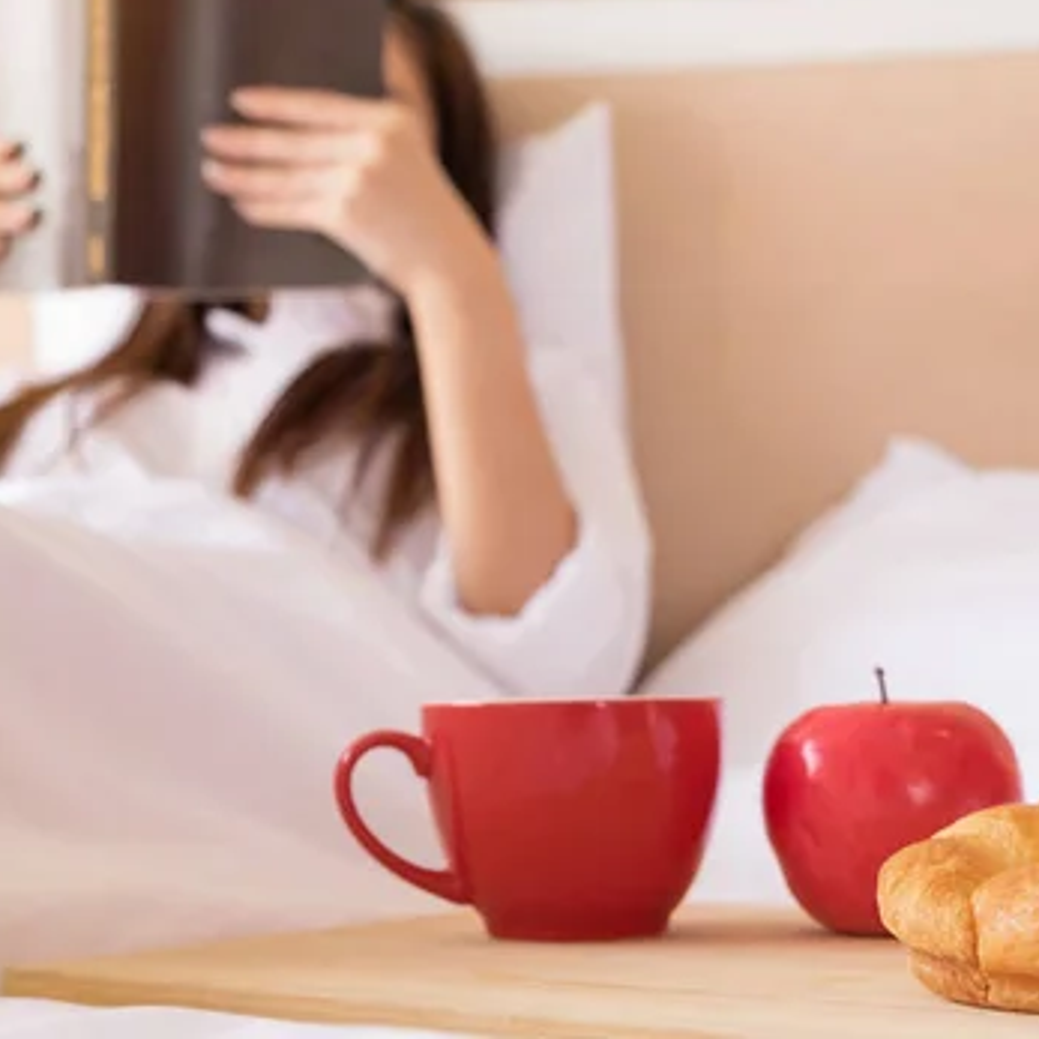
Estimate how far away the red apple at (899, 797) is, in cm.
66.6
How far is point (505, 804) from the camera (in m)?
0.659
